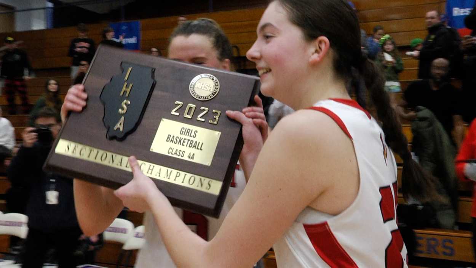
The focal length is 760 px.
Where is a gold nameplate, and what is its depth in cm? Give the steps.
Position in the image: (144, 167)
Opposite edges: (56, 145), (220, 188)
Apparent size = √((220 − 56)² + (188 − 145)²) = 170 px
True size ≈ 35.0 cm
Distance = focal length × true size ÷ apparent size = 760 × 35.0 ÷ 170 = 156.5 cm
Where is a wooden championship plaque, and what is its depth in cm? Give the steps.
Position in the image: (157, 127)
Opposite edges: (66, 122), (241, 133)
Apparent size = √((241 − 66)² + (133 − 122)²) = 175 px
True size ≈ 37.1 cm
Distance = focal length × true size ÷ apparent size = 760 × 37.1 ÷ 175 = 161.1 cm
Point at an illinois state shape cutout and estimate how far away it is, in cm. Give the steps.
Position in the image: (126, 99)
Opposite edges: (111, 138), (139, 66)
Apparent size = √((139 − 111)² + (138 − 66)²) = 77 px
True size ≈ 16.8 cm
Distance = focal length × true size ÷ apparent size = 760 × 16.8 ÷ 77 = 165.8 cm
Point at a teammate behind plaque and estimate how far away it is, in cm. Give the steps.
Position in the image: (109, 205)
Opposite edges: (137, 264), (221, 30)
Apparent size = √((221 − 137)² + (264 − 30)²) = 249 px
True size ≈ 59.7 cm
Distance = focal length × true size ÷ apparent size = 760 × 59.7 ÷ 249 = 182.2 cm
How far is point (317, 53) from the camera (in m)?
1.463
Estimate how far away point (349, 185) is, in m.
1.388
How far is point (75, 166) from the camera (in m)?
1.624
